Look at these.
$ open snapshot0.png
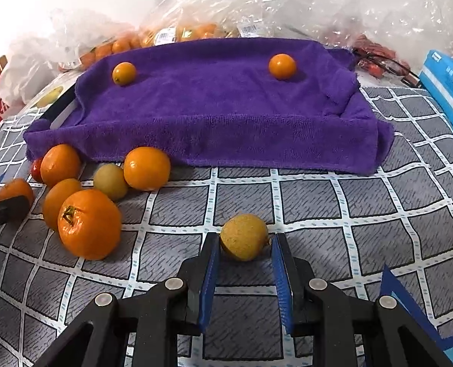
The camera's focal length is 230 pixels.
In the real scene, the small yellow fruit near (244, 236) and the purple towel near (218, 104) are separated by 15 cm, point to point.
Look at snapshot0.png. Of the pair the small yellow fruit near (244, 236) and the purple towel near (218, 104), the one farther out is the purple towel.
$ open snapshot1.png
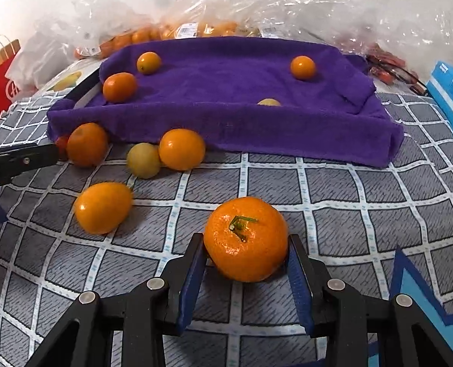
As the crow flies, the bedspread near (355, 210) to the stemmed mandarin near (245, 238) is 9 cm.
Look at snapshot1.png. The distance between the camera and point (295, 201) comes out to 15 cm.
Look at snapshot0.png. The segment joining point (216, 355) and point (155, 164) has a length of 12 cm.
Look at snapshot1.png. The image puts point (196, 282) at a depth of 9 cm.
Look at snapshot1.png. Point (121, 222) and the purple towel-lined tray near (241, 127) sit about 11 cm from each other.
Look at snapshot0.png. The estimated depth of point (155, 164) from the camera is 15 cm.
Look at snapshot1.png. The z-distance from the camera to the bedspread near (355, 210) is 14 cm.
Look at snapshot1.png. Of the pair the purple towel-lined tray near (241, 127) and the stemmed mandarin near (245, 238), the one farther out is the purple towel-lined tray.
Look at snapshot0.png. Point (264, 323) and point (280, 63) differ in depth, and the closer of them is point (264, 323).
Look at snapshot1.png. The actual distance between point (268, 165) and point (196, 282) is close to 11 cm.
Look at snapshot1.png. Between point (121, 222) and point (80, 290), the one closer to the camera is point (80, 290).
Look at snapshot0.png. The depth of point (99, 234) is 12 cm.
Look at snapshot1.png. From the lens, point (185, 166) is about 17 cm away.
